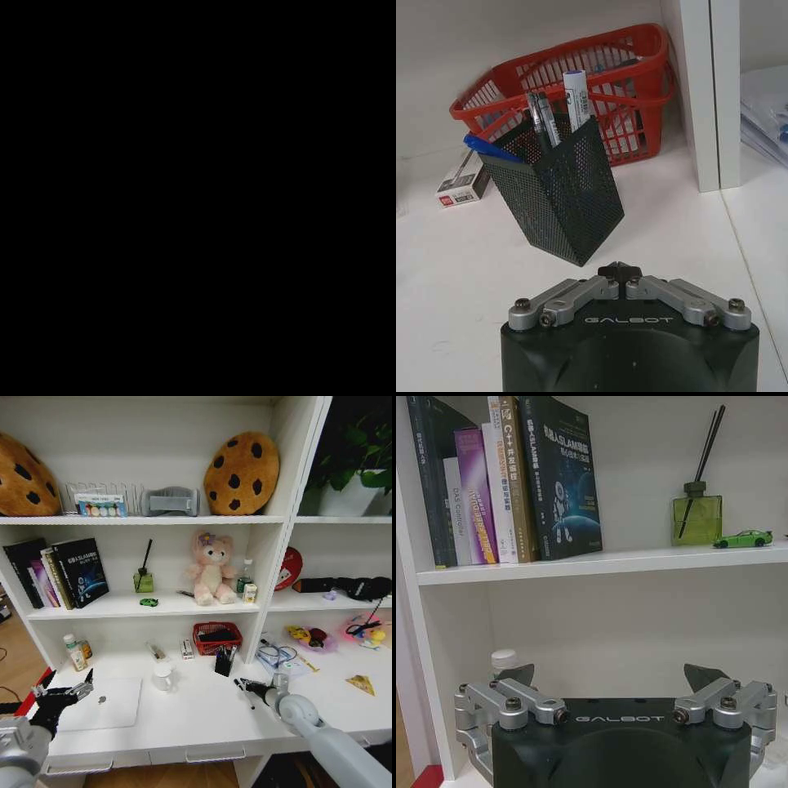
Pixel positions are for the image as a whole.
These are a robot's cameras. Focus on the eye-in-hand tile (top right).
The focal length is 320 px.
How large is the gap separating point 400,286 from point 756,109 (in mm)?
418

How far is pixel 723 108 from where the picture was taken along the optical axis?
0.253 metres

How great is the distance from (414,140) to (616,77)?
0.441 metres

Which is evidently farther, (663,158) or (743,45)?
(743,45)

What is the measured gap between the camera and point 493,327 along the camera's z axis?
10.18 inches

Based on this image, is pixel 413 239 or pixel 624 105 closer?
pixel 624 105

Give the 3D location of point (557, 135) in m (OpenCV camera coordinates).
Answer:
(-0.030, -0.053, 0.279)

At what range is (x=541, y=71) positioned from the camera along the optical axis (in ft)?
1.550

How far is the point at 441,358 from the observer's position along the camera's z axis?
0.250 metres

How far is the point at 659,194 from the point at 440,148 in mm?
441

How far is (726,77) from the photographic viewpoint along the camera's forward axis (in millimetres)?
237

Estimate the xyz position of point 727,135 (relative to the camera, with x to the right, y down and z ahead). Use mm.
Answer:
(115, -52, 267)

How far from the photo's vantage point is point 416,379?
0.242m

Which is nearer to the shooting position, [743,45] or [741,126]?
[741,126]

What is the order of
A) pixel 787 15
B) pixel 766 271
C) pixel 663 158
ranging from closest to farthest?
pixel 766 271, pixel 663 158, pixel 787 15

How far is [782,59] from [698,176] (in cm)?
28.2

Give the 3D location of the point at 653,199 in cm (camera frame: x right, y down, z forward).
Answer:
(6.3, 0.3, 32.3)

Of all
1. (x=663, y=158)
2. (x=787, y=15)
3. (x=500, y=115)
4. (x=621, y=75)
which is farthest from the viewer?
(x=787, y=15)

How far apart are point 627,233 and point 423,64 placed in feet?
1.380

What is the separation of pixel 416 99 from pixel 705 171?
0.478 meters

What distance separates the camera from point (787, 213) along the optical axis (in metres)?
0.260

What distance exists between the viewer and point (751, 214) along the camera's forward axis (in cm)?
27.1

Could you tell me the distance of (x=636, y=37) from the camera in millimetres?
426
